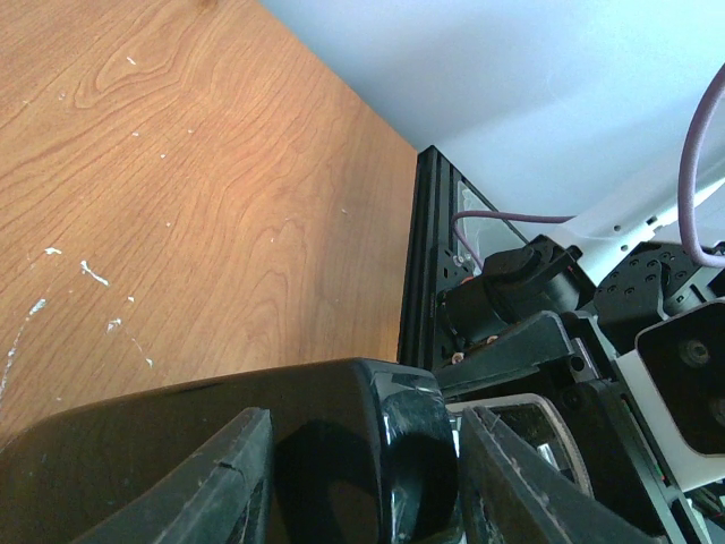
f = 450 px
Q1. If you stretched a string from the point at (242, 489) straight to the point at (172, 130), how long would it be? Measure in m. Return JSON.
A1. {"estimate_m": 0.334}

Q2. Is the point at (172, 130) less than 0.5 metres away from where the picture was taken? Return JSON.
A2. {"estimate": true}

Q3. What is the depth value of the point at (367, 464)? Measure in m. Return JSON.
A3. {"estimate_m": 0.083}

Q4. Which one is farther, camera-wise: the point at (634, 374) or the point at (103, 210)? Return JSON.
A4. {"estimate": "point at (103, 210)"}

